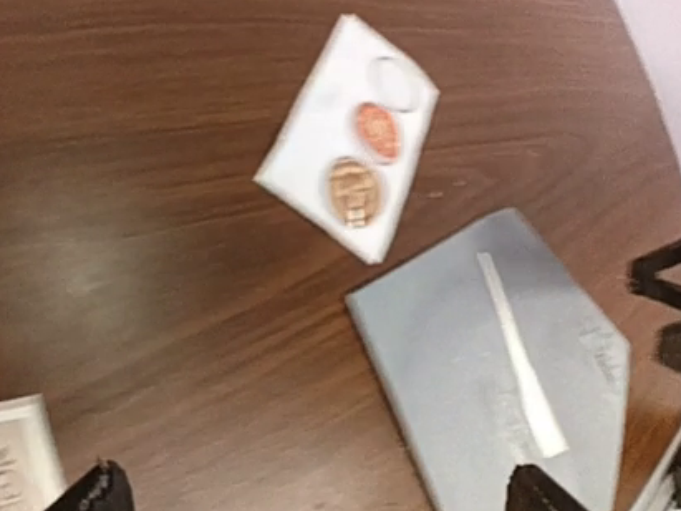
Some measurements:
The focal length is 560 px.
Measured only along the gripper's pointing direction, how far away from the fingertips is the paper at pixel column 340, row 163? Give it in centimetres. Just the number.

17

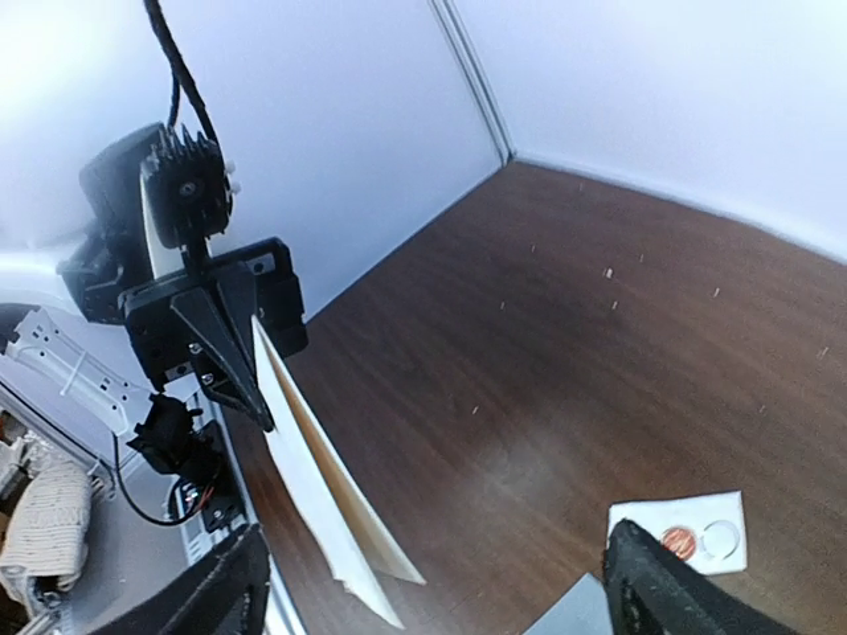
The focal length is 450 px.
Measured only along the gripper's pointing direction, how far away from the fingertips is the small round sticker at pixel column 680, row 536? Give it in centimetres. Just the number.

14

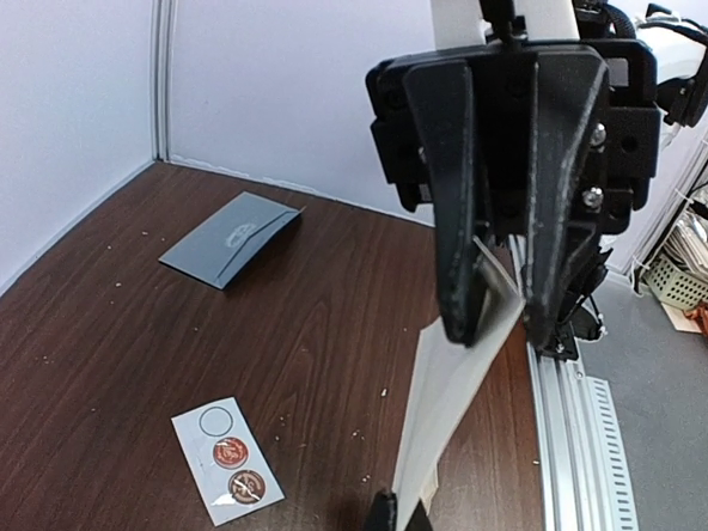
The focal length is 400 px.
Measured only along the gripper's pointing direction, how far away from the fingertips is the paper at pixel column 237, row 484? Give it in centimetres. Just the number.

15

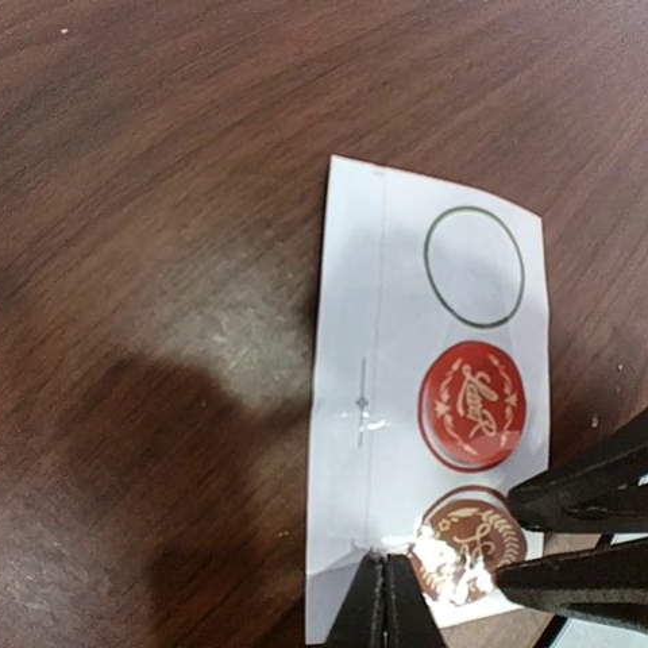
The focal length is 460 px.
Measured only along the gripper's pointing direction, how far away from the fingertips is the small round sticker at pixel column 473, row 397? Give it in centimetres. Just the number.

3

